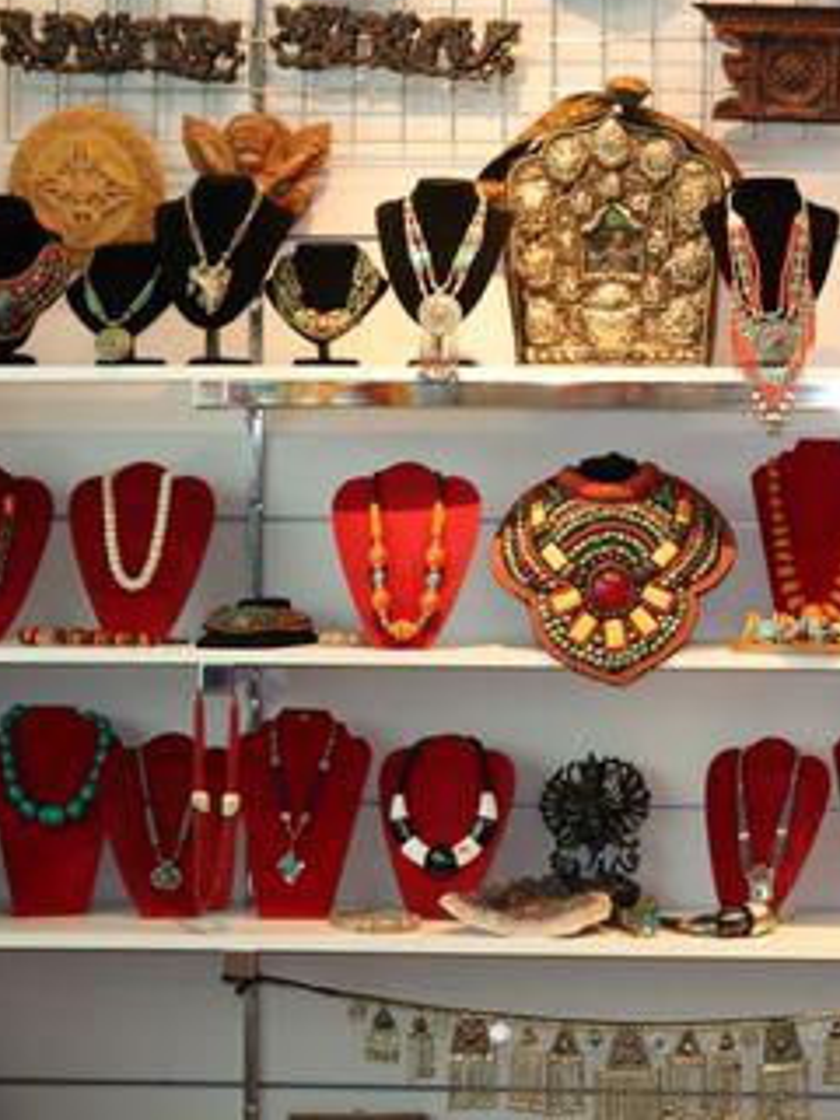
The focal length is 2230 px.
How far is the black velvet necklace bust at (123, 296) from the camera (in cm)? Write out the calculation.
Endpoints: (116, 242), (116, 365)
Physical size ~ 18.6 cm
Size in the image = 365 - 242 = 123 px
Distance from the camera = focal length * physical size / size in the image = 2230 * 18.6 / 123 = 337.2 cm
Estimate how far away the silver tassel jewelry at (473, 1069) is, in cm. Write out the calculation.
Endpoints: (472, 1016), (473, 1110)
Physical size ~ 14.2 cm
Size in the image = sqrt((473 - 472)**2 + (1110 - 1016)**2) = 94 px
Distance from the camera = focal length * physical size / size in the image = 2230 * 14.2 / 94 = 336.9 cm
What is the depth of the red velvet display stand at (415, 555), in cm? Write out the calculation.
Endpoints: (406, 461), (406, 649)
Physical size ~ 28.9 cm
Size in the image = 649 - 461 = 188 px
Distance from the camera = focal length * physical size / size in the image = 2230 * 28.9 / 188 = 342.8 cm
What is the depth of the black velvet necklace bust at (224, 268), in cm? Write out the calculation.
Endpoints: (224, 173), (224, 363)
Physical size ~ 28.4 cm
Size in the image = 363 - 173 = 190 px
Distance from the camera = focal length * physical size / size in the image = 2230 * 28.4 / 190 = 333.3 cm
